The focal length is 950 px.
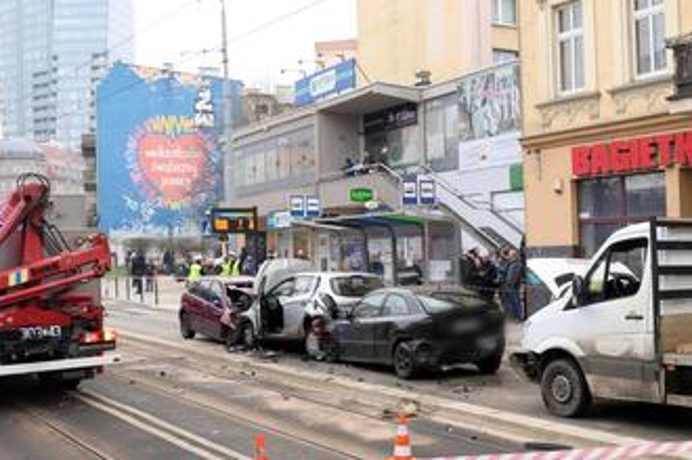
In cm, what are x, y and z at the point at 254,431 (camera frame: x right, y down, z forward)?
(-101, 227, 1086)

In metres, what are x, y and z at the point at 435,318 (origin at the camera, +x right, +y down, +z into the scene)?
(1.38, 1.36, 14.55)

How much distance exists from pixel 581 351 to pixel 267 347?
10.2m

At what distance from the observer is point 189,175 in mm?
58872

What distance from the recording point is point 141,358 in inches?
753

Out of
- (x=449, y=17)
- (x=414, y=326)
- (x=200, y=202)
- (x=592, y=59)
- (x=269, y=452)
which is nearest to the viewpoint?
(x=269, y=452)

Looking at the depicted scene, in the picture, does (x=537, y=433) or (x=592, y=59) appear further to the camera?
(x=592, y=59)

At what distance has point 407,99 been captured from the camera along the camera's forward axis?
1347 inches

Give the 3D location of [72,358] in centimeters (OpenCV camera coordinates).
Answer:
(-373, 177, 1371)

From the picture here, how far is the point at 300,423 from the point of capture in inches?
447

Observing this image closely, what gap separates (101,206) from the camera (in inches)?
2365

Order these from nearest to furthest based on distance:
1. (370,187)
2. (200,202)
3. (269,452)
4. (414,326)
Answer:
(269,452)
(414,326)
(370,187)
(200,202)

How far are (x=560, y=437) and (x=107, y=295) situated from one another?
3809 cm

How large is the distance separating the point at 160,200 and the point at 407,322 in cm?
4584

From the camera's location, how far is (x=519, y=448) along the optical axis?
31.5 feet

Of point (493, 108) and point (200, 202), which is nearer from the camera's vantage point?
point (493, 108)

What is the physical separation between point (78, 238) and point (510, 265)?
12.1 meters

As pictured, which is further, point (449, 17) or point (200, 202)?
point (200, 202)

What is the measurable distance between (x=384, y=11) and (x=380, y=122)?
11.3 metres

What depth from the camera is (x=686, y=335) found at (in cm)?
968

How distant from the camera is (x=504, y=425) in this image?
10.6 meters

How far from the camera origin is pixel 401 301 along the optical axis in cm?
1530

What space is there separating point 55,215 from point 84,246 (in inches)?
43.3
